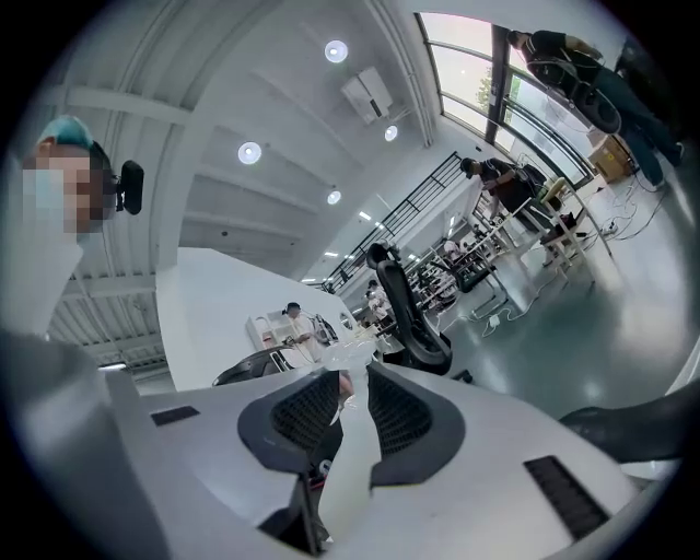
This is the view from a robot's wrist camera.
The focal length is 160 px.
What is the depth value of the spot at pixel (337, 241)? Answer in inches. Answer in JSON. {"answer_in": 301.6}
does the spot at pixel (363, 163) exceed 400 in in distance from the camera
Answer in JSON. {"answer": false}
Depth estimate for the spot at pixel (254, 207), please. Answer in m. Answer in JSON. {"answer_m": 4.916}
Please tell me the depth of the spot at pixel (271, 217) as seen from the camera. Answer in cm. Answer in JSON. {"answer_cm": 564.8}
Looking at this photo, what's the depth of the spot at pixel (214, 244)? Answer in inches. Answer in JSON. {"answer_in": 195.1}
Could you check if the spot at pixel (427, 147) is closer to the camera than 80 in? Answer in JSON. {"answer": false}
